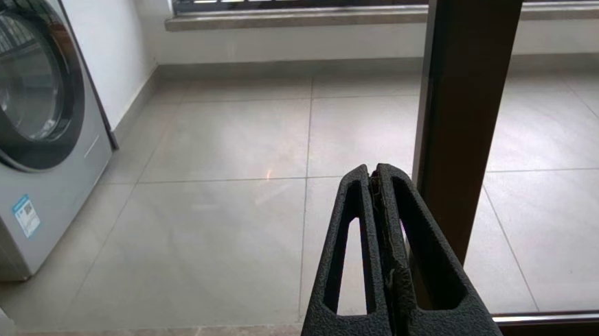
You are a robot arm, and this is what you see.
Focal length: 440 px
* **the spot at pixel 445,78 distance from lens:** 0.474 m
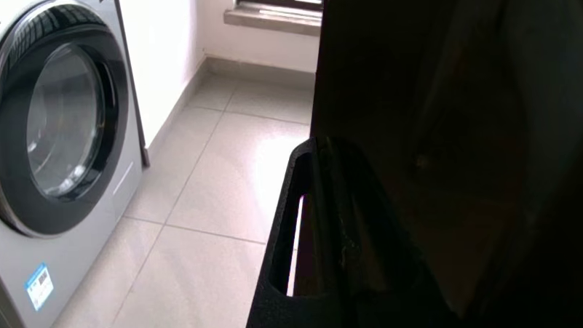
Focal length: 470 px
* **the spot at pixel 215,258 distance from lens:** 1.278 m
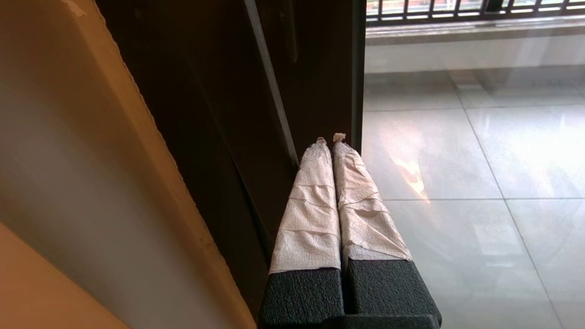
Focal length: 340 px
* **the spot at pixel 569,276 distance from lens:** 1.048 m
